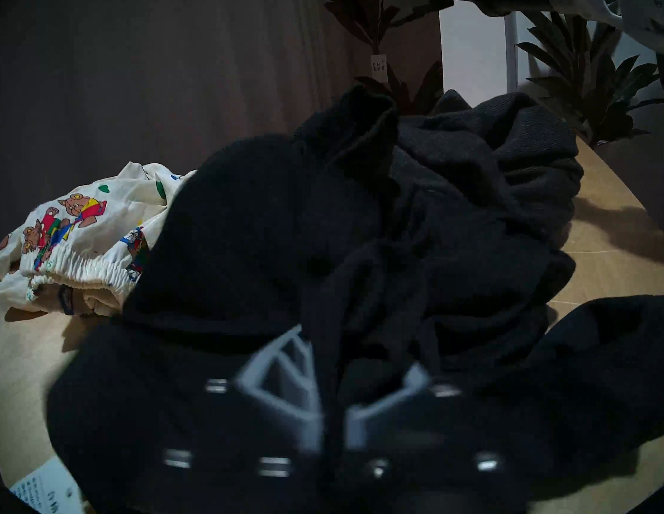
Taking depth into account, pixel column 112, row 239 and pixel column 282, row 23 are 1.331 meters apart.
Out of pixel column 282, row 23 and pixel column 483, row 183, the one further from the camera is pixel column 282, row 23.
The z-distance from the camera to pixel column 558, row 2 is 0.165 meters.
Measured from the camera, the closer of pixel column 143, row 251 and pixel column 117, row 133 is pixel column 143, row 251.
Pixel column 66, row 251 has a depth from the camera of 0.161 meters.
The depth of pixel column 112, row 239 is 0.194 meters.
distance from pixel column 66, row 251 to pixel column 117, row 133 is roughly 0.830 meters
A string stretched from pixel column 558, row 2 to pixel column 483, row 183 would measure 0.191 meters.
